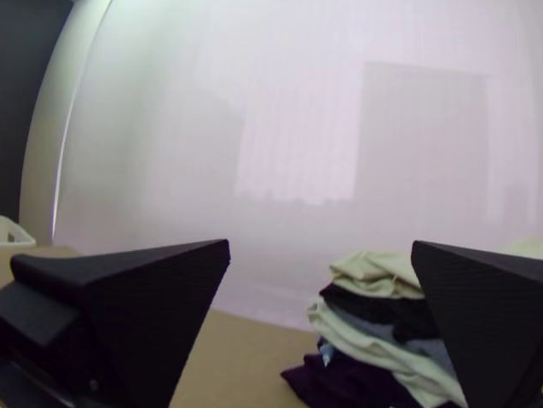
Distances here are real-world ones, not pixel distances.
A straight line from point column 77, row 111 to point column 286, row 343 would be 122.5 cm long.
Measured point to point, point column 463, row 157 and point column 349, row 302 are 48.8 cm apart.
Point column 349, row 302 is at a depth of 32.4 cm.
The vector from point column 233, row 3 to point column 322, row 319 has a length of 93.3 cm.
